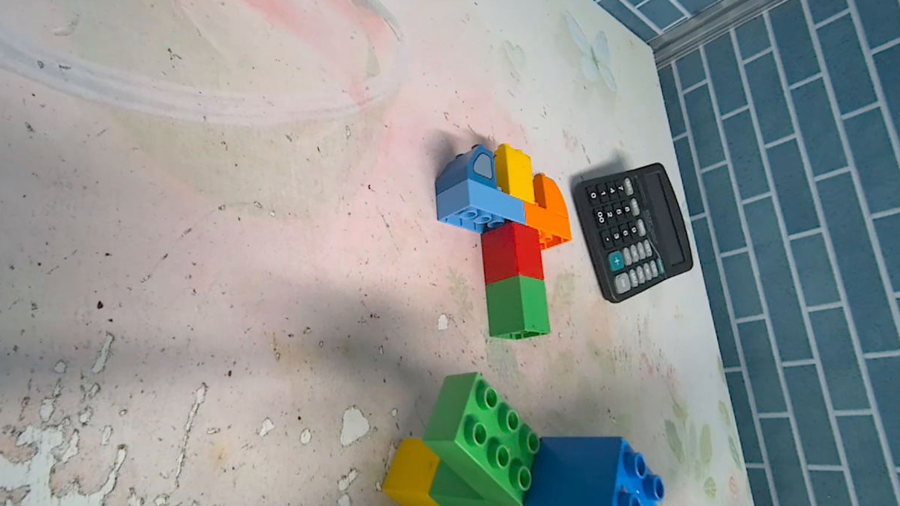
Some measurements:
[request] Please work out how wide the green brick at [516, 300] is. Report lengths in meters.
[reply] Roughly 0.043 m.
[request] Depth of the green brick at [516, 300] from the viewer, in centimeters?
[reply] Roughly 35.9 cm.
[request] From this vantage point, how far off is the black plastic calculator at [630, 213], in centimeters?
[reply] Roughly 52.5 cm.
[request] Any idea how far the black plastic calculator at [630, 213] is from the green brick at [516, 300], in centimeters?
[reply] Roughly 24.8 cm.
